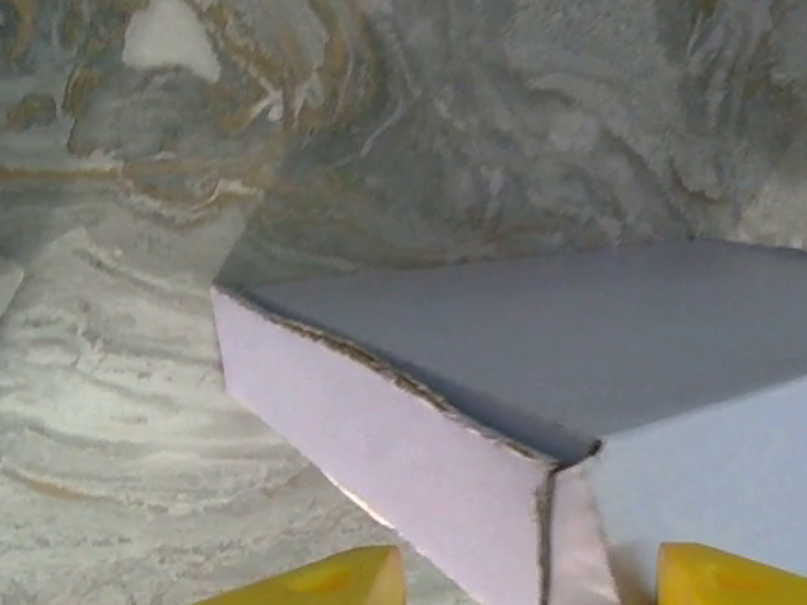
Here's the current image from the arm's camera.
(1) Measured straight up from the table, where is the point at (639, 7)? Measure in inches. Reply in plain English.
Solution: Its height is 0.0 inches.
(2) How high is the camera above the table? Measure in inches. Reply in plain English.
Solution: The camera is at 7.5 inches.
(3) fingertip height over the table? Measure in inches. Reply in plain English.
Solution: I'd estimate 5.3 inches.
